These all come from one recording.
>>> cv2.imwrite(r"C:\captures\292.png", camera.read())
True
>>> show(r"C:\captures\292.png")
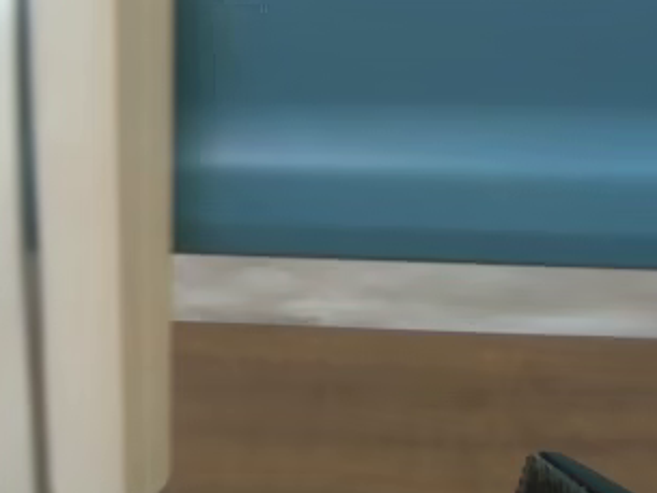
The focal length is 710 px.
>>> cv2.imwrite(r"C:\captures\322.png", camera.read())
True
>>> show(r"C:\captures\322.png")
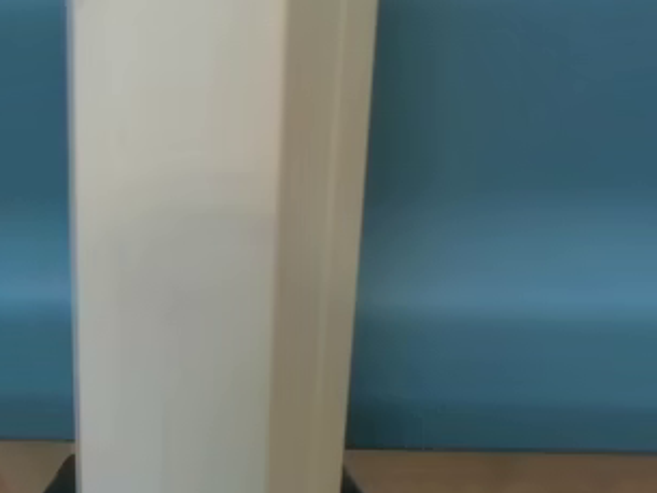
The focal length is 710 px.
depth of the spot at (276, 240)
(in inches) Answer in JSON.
{"value_in": 2.4}

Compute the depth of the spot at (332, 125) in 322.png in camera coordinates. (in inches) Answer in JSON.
{"value_in": 2.5}

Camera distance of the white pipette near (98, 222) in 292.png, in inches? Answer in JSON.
{"value_in": 4.7}

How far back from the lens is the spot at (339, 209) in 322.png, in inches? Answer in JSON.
{"value_in": 2.6}

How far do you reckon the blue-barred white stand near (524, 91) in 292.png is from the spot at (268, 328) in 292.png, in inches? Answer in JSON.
{"value_in": 14.2}

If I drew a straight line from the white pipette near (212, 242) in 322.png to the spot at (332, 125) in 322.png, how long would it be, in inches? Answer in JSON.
{"value_in": 0.6}

